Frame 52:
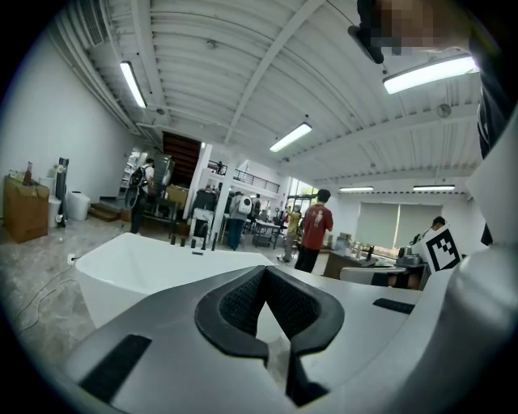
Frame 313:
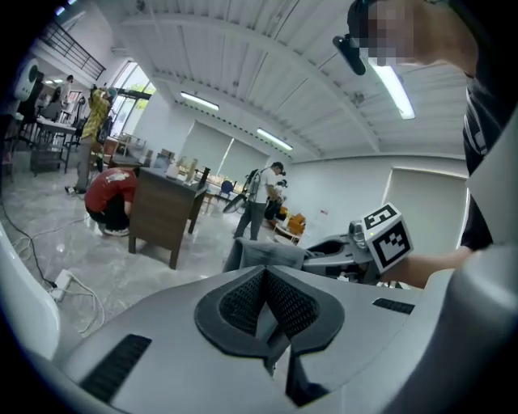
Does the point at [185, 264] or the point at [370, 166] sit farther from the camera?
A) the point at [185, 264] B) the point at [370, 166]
B) the point at [370, 166]
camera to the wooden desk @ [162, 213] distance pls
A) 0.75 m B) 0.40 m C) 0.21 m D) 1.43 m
A) 0.75 m
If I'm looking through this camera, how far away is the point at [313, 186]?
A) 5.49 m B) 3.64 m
B) 3.64 m
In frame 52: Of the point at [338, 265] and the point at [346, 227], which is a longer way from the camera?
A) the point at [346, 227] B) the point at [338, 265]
A) the point at [346, 227]
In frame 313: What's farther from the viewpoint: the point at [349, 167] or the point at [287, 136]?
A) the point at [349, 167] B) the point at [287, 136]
B) the point at [287, 136]
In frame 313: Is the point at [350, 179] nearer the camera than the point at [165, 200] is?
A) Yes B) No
B) No
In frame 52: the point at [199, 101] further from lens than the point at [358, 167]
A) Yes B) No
B) No
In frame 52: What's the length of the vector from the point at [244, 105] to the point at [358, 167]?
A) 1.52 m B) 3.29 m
B) 3.29 m
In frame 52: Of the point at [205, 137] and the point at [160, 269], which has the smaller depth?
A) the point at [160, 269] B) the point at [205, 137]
A) the point at [160, 269]
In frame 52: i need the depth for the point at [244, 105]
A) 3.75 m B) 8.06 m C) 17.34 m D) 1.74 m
D) 1.74 m
